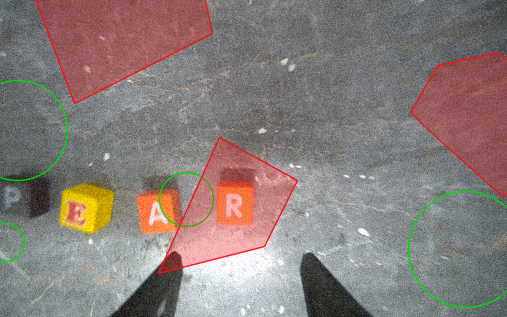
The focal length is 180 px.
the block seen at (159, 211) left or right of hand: Left
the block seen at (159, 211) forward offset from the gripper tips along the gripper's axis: 5 centimetres
